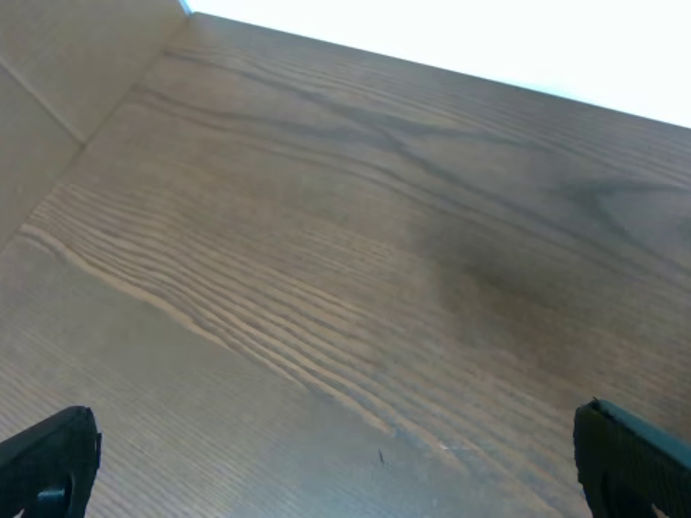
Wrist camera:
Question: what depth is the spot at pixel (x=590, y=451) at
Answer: approximately 8.9 centimeters

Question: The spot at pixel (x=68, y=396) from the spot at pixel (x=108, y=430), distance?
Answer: approximately 5.6 centimeters

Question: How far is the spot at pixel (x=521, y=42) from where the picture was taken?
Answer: approximately 42.5 centimeters

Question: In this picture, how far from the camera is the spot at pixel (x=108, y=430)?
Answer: approximately 39.7 centimeters

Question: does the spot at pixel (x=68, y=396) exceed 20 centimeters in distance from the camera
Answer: yes

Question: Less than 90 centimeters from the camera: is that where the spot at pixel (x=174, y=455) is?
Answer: yes

